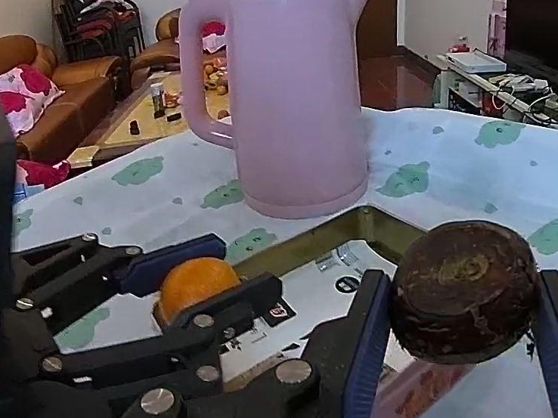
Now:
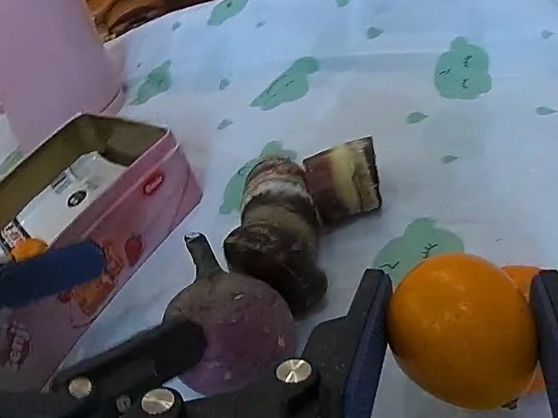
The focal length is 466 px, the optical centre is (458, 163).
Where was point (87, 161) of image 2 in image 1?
[355, 247]
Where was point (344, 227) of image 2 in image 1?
out of view
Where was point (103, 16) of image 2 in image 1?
hidden
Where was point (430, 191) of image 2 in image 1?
out of view
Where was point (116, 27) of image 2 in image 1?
hidden
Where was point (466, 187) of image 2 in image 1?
out of view
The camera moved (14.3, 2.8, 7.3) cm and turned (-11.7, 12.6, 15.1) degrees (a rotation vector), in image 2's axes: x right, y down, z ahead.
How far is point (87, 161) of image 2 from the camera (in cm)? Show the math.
Match in image 1: (355, 247)
Lens distortion: too large to triangulate
Depth by eye: about 28.8 cm
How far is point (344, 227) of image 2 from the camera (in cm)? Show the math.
Match in image 1: out of view, so can't triangulate
Depth by eye: about 22.6 cm
